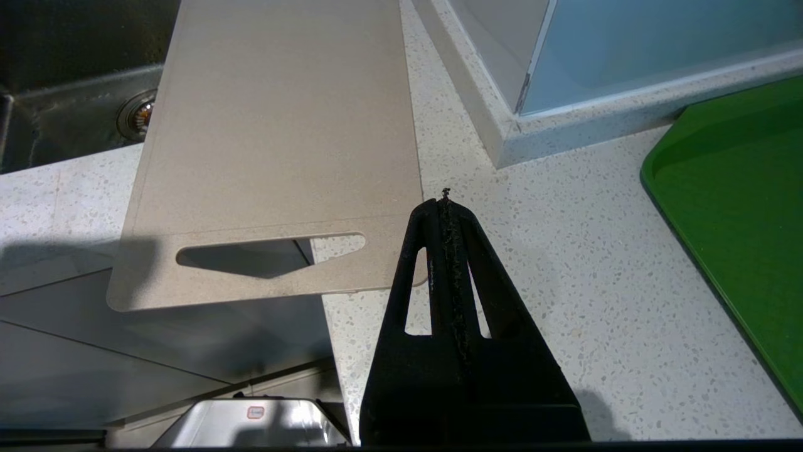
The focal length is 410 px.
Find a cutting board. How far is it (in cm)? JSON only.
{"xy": [280, 161], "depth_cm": 35.7}
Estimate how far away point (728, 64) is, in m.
0.335
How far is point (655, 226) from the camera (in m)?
0.320
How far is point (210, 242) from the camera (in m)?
0.325
